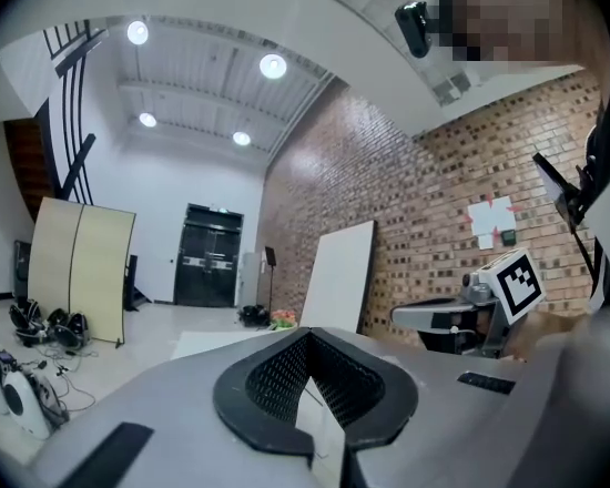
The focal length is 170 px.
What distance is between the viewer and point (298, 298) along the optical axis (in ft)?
8.797

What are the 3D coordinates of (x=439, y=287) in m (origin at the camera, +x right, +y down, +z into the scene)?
(0.979, 0.318, 1.006)

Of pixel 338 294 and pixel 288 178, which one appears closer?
pixel 338 294

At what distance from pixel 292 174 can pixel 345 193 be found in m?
2.142

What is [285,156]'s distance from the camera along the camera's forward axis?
14.861 ft

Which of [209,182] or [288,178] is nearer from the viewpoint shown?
[288,178]

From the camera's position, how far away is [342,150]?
2.272 meters

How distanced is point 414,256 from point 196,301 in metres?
5.788

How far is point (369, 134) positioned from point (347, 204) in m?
0.951

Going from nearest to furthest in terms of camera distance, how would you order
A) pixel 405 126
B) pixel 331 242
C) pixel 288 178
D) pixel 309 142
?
pixel 405 126, pixel 331 242, pixel 309 142, pixel 288 178

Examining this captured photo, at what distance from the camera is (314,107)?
11.235 feet

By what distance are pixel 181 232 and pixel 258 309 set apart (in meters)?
3.528

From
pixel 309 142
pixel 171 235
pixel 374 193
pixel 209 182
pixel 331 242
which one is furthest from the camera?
pixel 209 182

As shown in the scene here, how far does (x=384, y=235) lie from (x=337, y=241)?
581 millimetres

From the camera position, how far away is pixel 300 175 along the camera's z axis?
341.5 centimetres

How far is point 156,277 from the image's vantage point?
4.060 metres

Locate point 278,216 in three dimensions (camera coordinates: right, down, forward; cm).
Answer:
(-64.9, -68.0, 412.5)

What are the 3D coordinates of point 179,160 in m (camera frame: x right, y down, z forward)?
(-4.338, -2.898, 4.665)

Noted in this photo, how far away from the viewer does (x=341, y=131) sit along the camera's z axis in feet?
7.754

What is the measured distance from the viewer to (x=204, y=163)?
5.137m

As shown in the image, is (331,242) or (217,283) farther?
(217,283)

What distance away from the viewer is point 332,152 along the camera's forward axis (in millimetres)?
2497

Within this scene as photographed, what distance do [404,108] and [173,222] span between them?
6.080m
